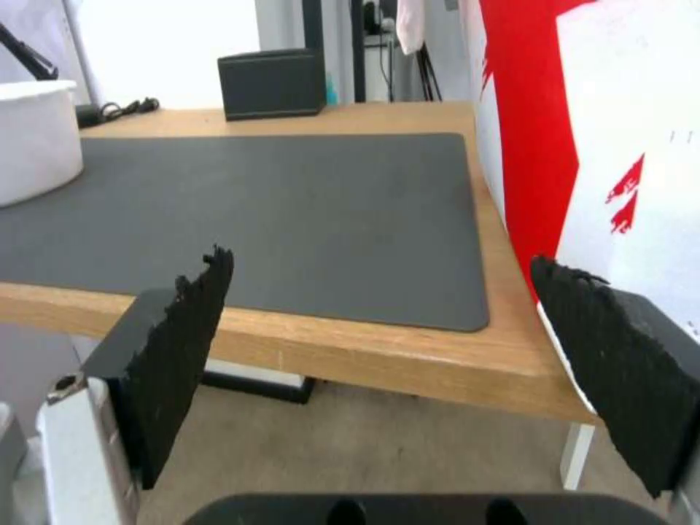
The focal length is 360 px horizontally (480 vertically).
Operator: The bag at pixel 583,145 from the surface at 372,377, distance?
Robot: Roughly 5.9 in.
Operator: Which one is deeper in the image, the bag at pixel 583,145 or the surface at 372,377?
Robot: The surface at 372,377.
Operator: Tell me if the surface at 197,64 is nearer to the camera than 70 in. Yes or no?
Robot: yes
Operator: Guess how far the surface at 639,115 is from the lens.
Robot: That's 5.5 in.
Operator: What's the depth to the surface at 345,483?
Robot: It's roughly 39.7 in from the lens.
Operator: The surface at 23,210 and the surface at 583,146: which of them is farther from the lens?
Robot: The surface at 23,210 is deeper.
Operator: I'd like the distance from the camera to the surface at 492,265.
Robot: Depth: 11.1 in.
